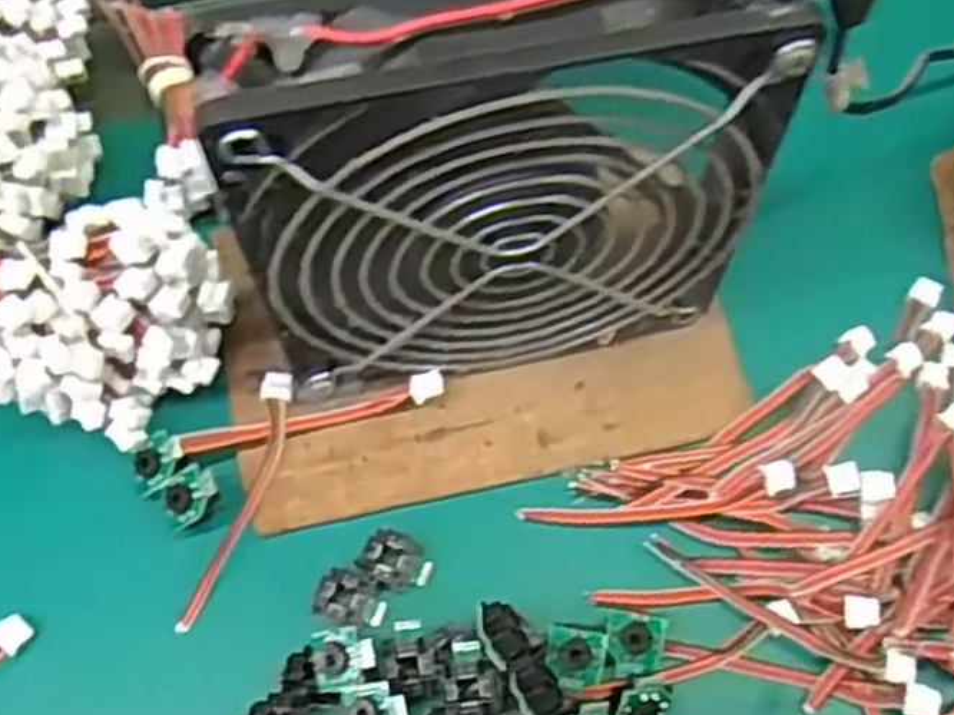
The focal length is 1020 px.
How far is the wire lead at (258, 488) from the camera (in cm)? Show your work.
Endpoints: (281, 373), (189, 631)
Real size: about 7.5 cm
Apparent size = sqrt((281 - 189)^2 + (631 - 373)^2) = 274 px
Distance = focal length * real size / apparent size = 1020 * 7.5 / 274 = 27.9 cm
